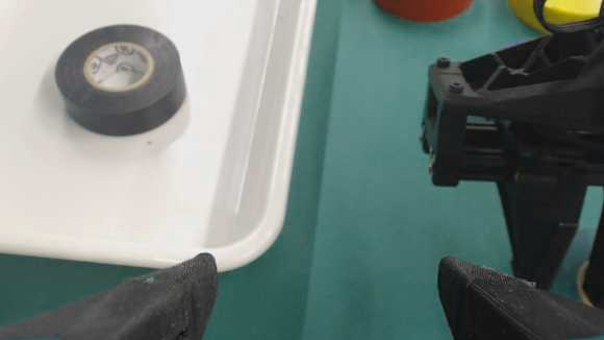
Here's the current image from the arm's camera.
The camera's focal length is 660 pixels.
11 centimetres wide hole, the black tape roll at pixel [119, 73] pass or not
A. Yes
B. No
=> A. Yes
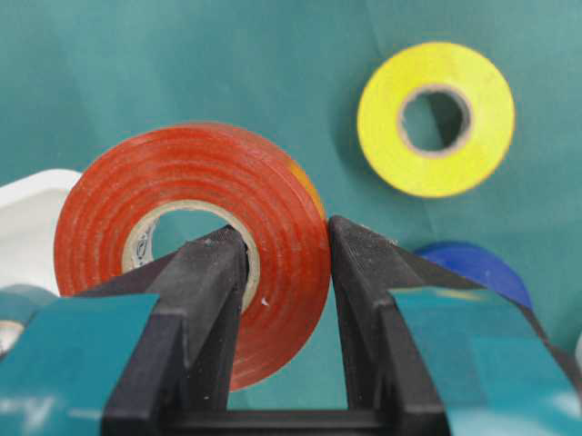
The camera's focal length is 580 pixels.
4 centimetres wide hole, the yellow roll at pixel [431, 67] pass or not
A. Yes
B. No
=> B. No
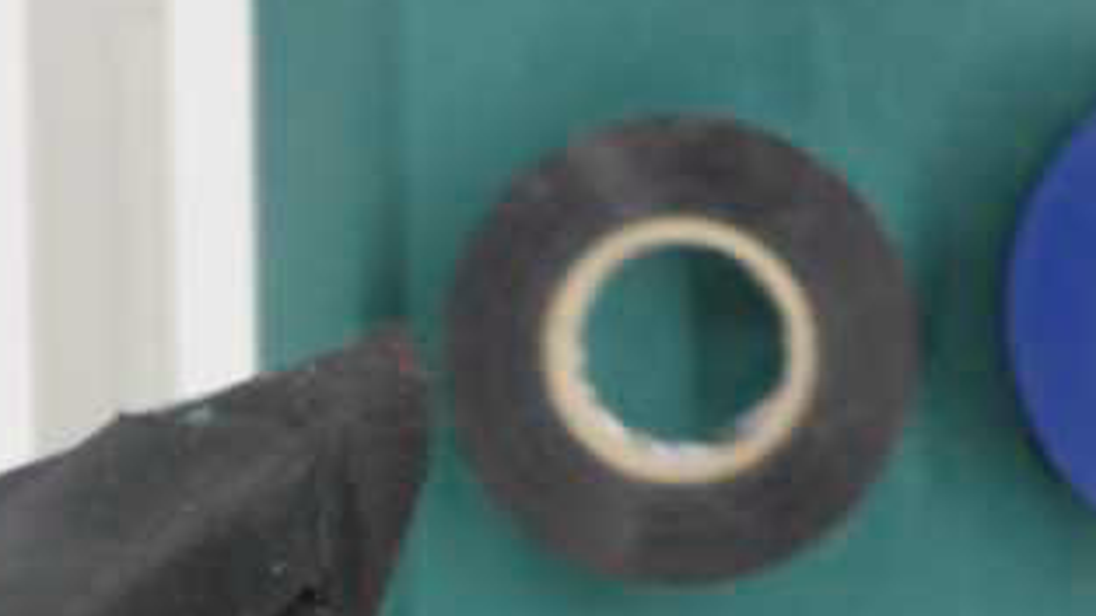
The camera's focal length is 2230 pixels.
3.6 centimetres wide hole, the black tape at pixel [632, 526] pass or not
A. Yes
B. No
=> B. No
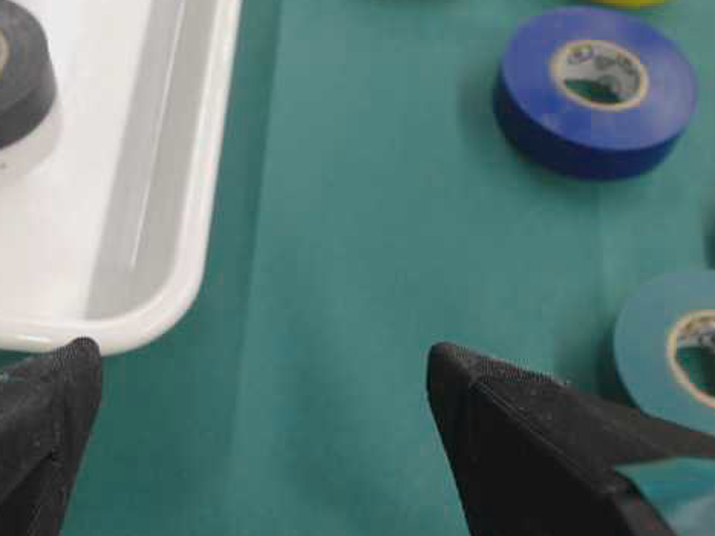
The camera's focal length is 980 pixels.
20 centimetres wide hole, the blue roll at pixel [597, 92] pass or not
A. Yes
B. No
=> A. Yes
